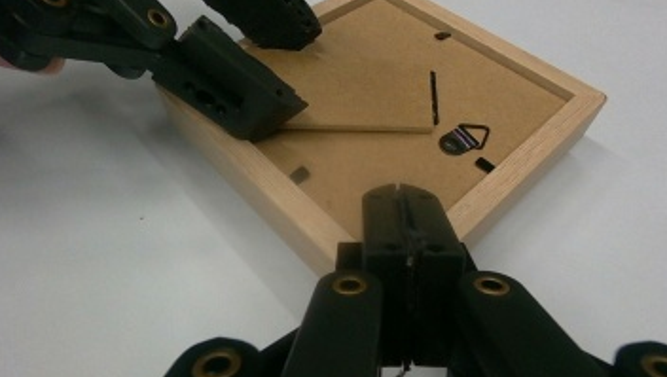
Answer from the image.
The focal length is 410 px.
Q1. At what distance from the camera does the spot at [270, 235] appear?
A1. Maybe 0.151 m.

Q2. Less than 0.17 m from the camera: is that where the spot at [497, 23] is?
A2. no

